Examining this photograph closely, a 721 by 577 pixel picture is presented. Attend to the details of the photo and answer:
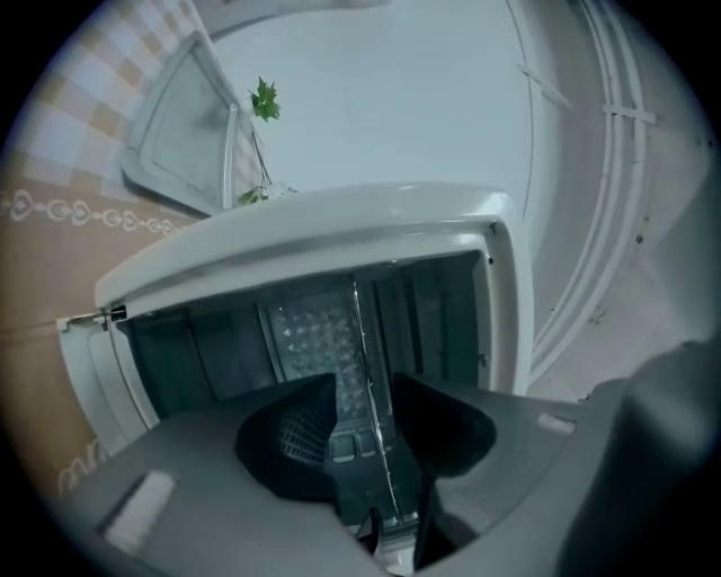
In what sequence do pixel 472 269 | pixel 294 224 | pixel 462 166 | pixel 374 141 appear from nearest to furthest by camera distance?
pixel 294 224
pixel 472 269
pixel 374 141
pixel 462 166

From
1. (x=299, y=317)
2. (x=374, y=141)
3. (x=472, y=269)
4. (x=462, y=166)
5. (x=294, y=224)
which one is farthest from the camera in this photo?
(x=462, y=166)

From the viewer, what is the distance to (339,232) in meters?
0.05

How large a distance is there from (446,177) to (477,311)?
0.80 meters

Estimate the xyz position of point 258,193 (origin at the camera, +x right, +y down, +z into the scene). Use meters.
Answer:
(-0.224, -0.210, 0.305)

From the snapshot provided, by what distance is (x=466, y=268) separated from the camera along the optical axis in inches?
3.06

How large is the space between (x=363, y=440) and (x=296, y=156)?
0.83m

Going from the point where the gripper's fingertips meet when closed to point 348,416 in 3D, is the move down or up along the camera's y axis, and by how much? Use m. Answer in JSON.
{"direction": "down", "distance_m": 0.205}

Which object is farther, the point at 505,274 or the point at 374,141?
the point at 374,141

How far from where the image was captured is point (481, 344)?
0.243 ft

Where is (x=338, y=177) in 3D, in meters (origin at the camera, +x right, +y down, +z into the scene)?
(-0.085, -0.407, 0.544)

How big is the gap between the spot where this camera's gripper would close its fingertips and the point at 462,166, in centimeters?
90.3

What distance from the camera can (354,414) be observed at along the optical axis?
0.990 ft

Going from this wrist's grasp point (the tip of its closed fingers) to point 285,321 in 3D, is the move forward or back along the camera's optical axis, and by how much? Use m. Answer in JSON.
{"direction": "forward", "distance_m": 0.175}

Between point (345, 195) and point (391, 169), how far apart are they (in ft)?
2.25

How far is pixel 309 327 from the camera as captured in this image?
294mm

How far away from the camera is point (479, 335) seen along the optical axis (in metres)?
0.07

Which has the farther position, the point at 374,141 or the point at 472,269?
the point at 374,141

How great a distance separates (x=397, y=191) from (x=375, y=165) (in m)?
0.66

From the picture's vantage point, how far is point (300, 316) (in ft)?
0.95

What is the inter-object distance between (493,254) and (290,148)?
27.46 inches

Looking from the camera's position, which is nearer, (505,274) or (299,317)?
(505,274)

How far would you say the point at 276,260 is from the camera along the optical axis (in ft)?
0.18

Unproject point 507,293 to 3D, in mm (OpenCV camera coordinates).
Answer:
(65, 1, 63)

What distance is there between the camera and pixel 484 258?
6.5cm

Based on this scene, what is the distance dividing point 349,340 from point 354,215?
0.912 ft

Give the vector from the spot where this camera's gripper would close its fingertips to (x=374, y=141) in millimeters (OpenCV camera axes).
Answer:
(38, -605, 399)
